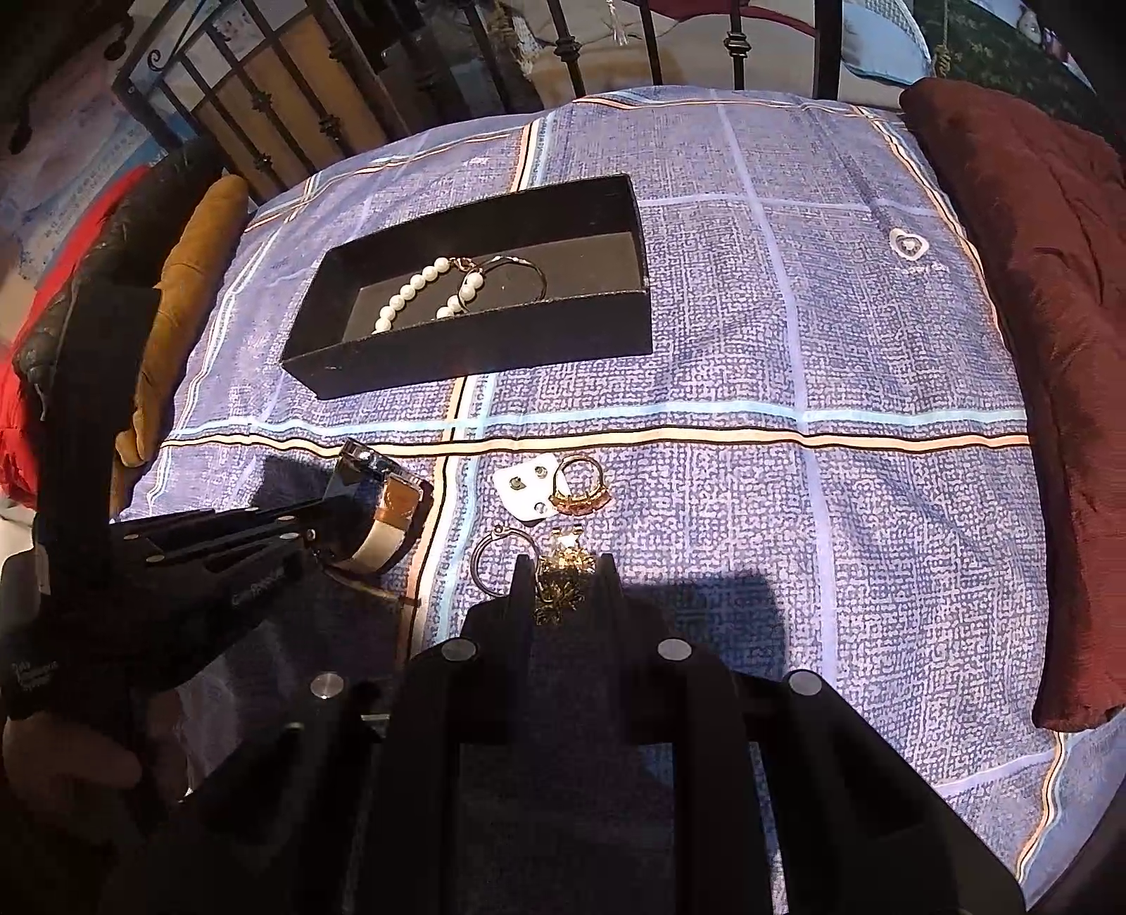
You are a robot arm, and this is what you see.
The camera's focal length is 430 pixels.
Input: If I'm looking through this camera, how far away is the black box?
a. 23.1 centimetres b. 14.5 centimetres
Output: a.
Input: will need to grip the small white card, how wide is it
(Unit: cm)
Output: 2.2 centimetres
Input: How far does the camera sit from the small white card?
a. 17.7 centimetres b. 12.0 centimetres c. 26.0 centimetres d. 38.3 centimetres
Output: a.
